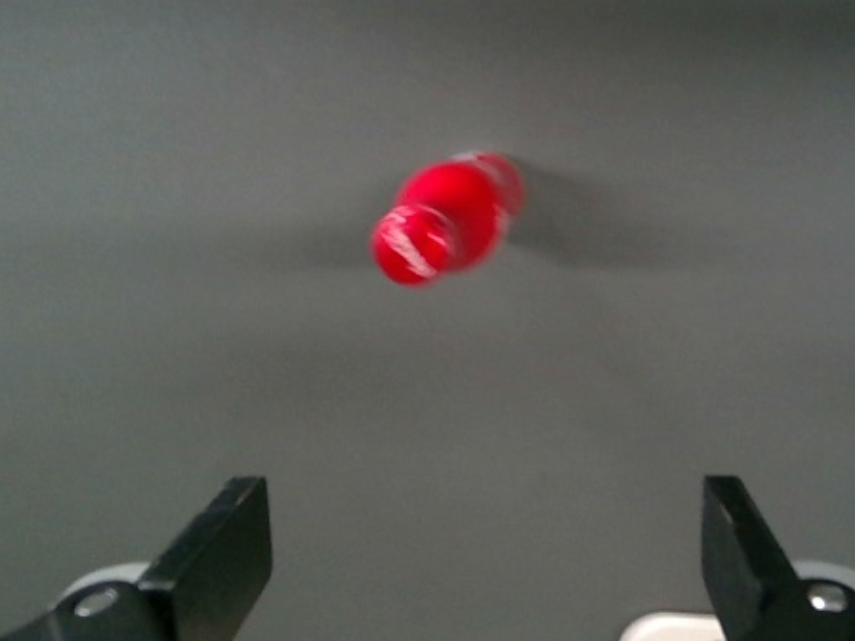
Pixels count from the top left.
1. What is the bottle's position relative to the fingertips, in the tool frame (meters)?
0.023 metres to the left; 0.039 metres up; 0.150 metres forward
